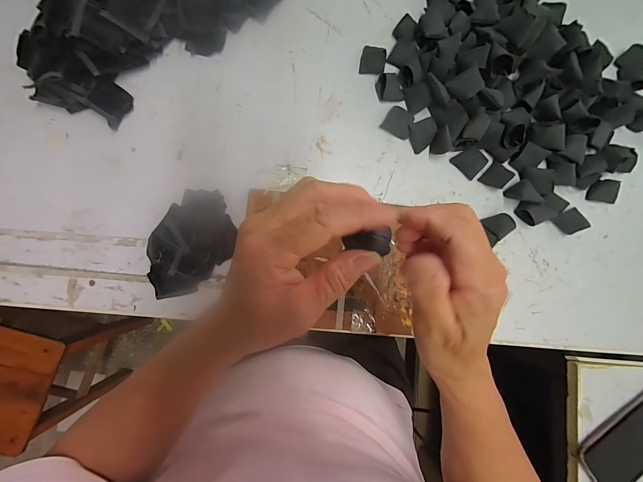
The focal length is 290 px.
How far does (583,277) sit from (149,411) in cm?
56.6

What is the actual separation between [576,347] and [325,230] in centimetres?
49.1

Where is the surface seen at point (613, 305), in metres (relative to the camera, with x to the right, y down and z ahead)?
(0.442, 0.098, 0.433)

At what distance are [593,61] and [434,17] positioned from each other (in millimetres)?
248

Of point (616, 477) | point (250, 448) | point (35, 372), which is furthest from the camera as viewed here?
point (35, 372)

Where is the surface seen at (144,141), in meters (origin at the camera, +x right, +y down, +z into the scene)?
(-0.245, -0.138, 0.397)

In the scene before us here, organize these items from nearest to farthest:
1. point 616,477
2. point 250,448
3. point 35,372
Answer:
point 250,448
point 616,477
point 35,372

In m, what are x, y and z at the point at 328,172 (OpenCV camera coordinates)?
(0.009, -0.099, 0.413)

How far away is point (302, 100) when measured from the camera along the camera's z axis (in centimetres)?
42.1

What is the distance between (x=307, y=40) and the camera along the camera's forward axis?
1.424ft

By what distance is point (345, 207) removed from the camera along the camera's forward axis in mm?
141

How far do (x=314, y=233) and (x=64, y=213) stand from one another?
1.355 ft

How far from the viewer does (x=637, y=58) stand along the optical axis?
0.460 metres

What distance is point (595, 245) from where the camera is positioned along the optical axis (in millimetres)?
436

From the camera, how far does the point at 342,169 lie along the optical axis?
0.415 meters

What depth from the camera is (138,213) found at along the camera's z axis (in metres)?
0.383

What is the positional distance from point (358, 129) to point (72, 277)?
43.8 cm

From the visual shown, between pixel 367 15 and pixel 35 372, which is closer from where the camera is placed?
pixel 367 15

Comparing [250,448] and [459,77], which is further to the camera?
[459,77]

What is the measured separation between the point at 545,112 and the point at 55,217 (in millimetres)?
702

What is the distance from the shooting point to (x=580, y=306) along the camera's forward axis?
1.403 feet

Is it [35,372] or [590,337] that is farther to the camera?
[35,372]

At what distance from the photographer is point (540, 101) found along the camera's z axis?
1.400 ft
